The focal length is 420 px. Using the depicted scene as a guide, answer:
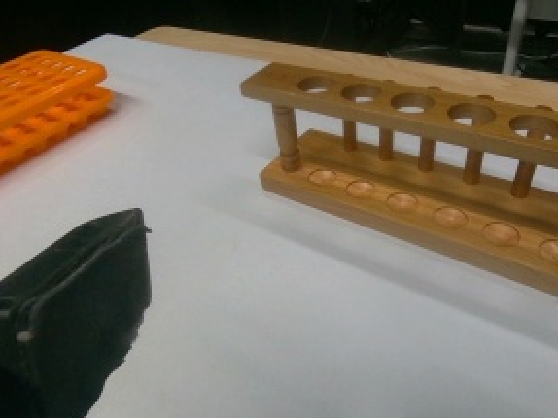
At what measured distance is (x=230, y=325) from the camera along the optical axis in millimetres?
232

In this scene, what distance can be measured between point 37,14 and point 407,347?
1.22 m

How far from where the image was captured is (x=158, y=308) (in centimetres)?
25.0

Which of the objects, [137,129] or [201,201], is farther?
[137,129]

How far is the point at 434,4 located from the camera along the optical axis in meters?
1.72

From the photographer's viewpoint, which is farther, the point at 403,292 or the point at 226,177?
the point at 226,177

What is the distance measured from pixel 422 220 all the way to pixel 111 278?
0.682ft

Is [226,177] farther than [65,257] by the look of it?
Yes

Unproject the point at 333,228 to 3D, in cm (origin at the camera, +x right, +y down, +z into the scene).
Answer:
(3.6, 1.3, 27.4)

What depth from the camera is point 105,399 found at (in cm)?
21.4

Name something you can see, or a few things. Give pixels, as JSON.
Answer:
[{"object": "wooden rack", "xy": [483, 164]}]

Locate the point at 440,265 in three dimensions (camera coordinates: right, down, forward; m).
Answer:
(0.093, 0.033, 0.238)

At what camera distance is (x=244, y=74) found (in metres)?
0.47

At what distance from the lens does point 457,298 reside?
0.723 feet

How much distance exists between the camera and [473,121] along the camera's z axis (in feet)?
0.69

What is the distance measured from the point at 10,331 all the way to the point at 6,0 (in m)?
1.21

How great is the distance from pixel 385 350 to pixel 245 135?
0.766ft

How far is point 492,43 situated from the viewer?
185.6 centimetres
